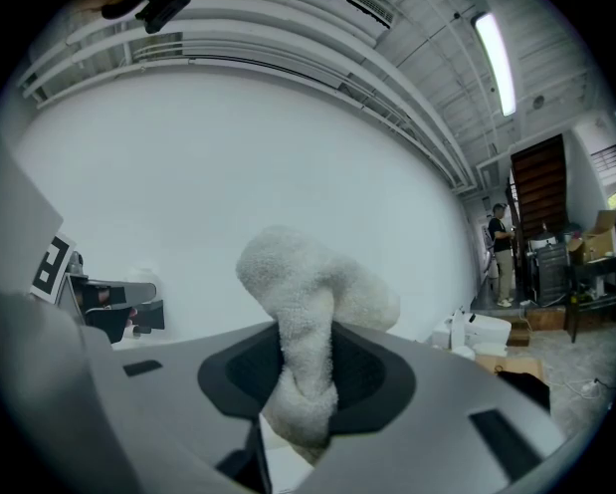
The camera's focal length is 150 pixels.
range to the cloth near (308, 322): 9 centimetres
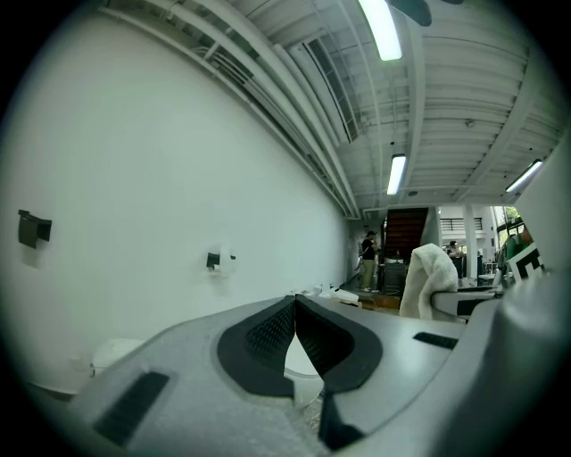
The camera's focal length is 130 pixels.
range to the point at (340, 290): 269 centimetres
